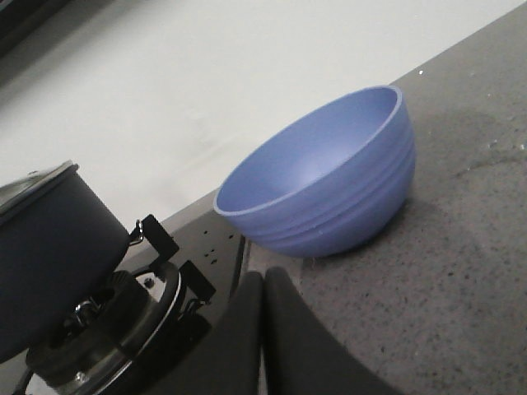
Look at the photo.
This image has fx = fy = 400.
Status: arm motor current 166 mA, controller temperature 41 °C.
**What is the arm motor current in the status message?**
The arm motor current is 166 mA.

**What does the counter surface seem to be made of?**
Speckled stone or a stone-like material

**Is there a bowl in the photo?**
Yes, there is a bowl in the photo.

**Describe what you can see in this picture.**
A blue-purple bowl rests on a speckled grey counter beside a stove with a dark pot on it, with a dark gripper shape at the bottom of the view.

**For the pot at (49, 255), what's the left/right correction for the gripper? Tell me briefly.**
152 mm left, approximately.

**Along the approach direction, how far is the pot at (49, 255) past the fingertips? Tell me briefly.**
157 mm forward.

